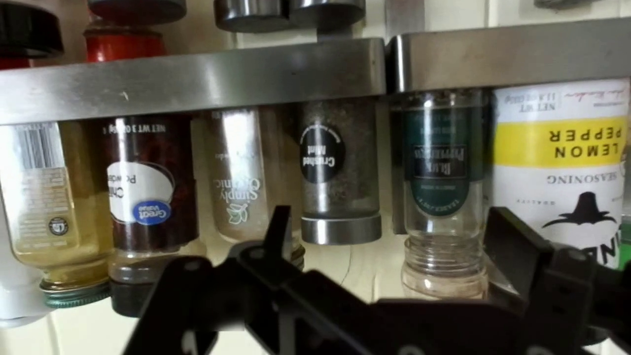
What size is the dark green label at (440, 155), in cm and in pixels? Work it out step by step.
Actual span ~ 5.6 cm
Opposite edges: (438, 109), (444, 215)
Apparent span = sqrt((444 - 438)**2 + (215 - 109)**2) = 106 px
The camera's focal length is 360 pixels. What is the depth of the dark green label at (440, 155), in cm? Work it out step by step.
Distance from the camera = focal length * actual span / apparent span = 360 * 5.6 / 106 = 19.0 cm
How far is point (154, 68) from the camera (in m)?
0.160
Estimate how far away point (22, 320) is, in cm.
22.3
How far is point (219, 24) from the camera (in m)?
0.211
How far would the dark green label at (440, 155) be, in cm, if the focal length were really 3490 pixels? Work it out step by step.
Distance from the camera = focal length * actual span / apparent span = 3490 * 5.6 / 106 = 184.4 cm
